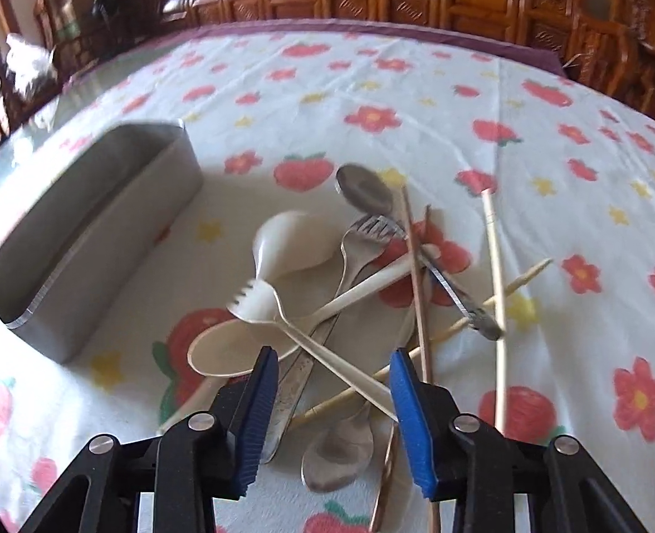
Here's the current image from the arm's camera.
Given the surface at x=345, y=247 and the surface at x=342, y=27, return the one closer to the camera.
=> the surface at x=345, y=247
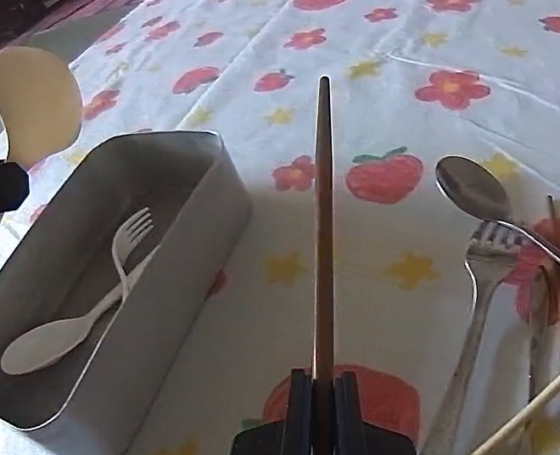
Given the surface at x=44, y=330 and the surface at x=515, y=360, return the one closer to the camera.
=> the surface at x=515, y=360
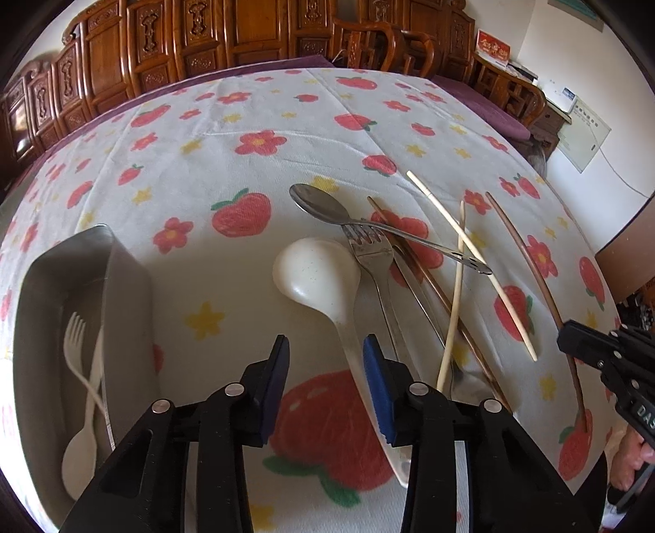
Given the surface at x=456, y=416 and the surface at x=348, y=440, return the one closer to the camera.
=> the surface at x=456, y=416
